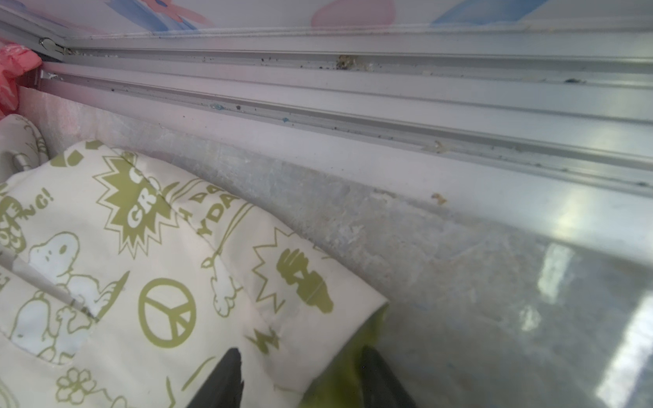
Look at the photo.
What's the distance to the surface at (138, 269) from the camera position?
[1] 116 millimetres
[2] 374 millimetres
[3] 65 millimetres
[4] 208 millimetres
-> [1] 116 millimetres
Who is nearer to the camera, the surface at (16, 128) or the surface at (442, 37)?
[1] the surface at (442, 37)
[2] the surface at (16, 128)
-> [1] the surface at (442, 37)
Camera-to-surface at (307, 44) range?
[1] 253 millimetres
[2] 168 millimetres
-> [2] 168 millimetres
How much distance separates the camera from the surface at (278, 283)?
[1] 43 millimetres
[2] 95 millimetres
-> [2] 95 millimetres
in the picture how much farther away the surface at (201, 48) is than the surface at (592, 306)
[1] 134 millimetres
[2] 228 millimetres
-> [1] 134 millimetres
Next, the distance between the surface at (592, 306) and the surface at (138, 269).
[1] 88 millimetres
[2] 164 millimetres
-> [2] 164 millimetres
